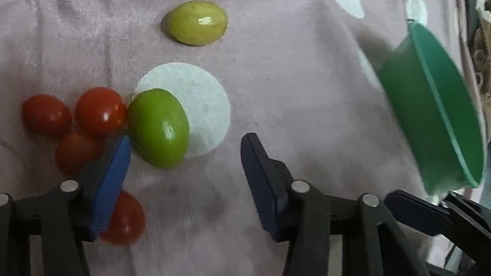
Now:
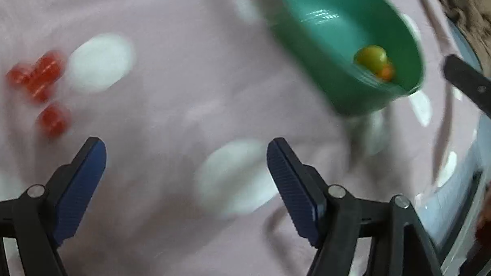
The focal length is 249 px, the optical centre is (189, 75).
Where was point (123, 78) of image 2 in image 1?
[225, 143]
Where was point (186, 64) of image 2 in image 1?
[303, 129]
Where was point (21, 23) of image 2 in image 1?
[49, 10]
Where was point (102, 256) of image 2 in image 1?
out of view
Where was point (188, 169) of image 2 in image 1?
hidden
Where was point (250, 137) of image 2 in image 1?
hidden
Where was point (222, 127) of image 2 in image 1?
hidden
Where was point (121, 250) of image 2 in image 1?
out of view
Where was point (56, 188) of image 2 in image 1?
on the gripper
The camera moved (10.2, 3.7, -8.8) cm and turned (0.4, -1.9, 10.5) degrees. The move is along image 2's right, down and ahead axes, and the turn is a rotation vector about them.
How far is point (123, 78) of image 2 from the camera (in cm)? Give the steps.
Match in image 1: (225, 143)
Lens distortion: small
With the camera's turn undone = (225, 143) rotated by (-0.4, 1.9, -10.5) degrees = (246, 137)
Shift in x = 246 - 123 = 123 px
Pixels from centre = 246 - 189 = 57 px
Depth = (focal length * move right - pixels from centre * move ahead) / shift = (249 * 10.2 - 57 * (-8.8)) / 123 = (2539.8 - (-501.6)) / 123 = 3041.4 / 123 = 24.7 cm
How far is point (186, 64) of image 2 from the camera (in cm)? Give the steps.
Match in image 1: (303, 129)
Lens distortion: too large to triangulate
Estimated depth: about 25.7 cm
